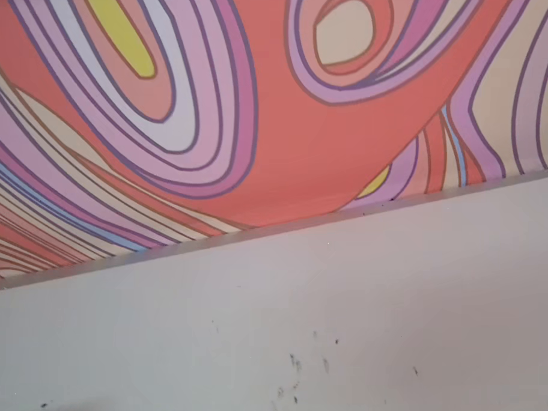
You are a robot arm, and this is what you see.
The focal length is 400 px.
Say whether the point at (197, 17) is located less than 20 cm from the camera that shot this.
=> No
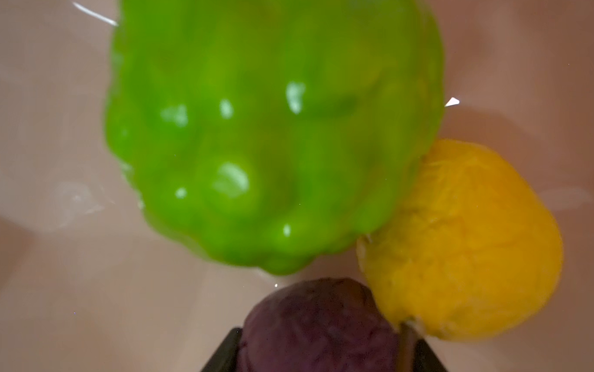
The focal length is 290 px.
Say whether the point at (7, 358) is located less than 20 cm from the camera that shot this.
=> Yes
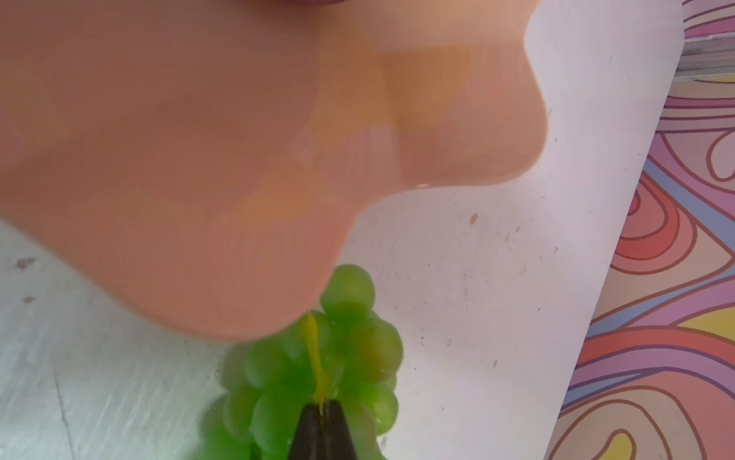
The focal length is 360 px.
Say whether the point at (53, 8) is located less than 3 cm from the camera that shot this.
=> No
